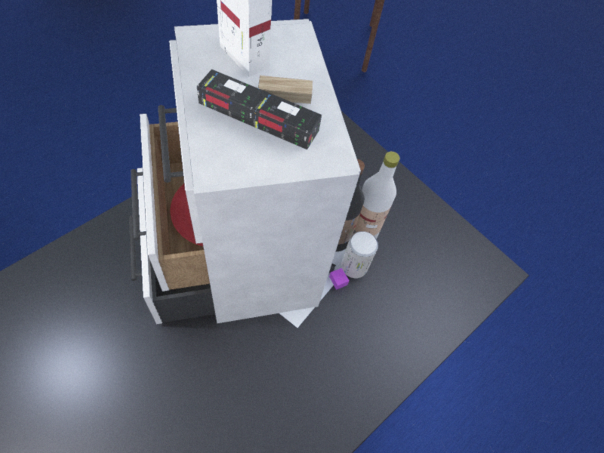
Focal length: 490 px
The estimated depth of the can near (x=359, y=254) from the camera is forty-two inches.
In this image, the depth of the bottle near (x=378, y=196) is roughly forty-two inches.
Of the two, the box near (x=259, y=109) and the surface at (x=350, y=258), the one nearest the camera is the box near (x=259, y=109).
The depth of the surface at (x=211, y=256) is thirty-two inches.
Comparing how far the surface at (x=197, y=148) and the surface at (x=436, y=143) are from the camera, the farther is the surface at (x=436, y=143).
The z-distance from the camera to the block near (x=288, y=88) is twenty-nine inches.
